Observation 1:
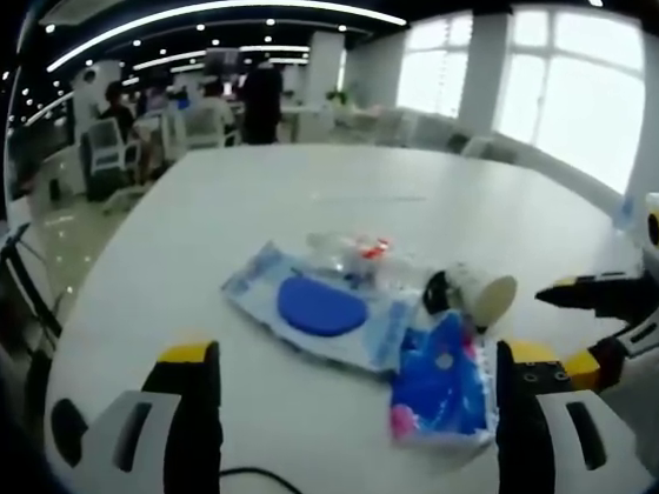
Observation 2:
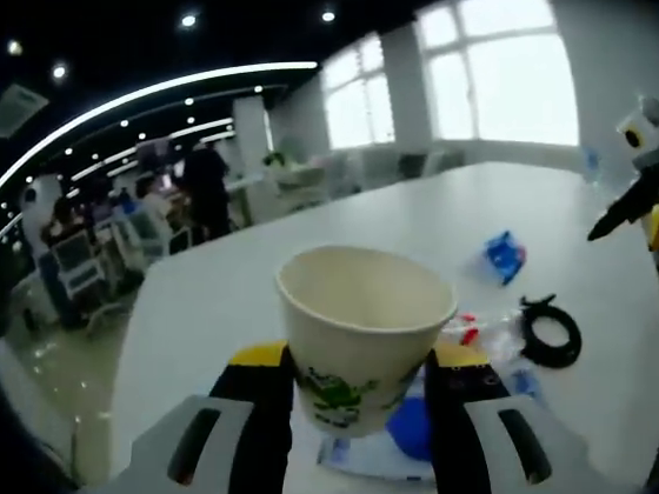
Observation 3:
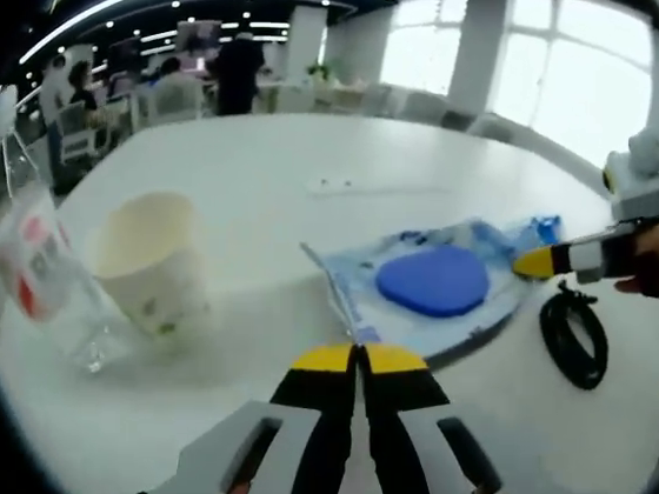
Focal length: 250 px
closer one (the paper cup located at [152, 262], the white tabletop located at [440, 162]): the paper cup
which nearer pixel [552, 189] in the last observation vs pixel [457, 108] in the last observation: pixel [552, 189] in the last observation
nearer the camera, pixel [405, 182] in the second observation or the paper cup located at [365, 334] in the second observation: the paper cup located at [365, 334] in the second observation
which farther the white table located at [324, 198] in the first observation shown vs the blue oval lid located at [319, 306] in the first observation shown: the white table
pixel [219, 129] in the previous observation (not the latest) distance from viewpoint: 513.8 cm
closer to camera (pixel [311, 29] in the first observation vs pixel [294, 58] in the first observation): pixel [311, 29] in the first observation
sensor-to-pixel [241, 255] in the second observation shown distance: 68.5 cm
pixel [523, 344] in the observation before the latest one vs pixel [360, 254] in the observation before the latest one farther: pixel [523, 344] in the observation before the latest one
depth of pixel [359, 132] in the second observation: 365.1 cm
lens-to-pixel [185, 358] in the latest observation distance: 12.6 cm
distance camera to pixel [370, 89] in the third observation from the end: 466.0 cm
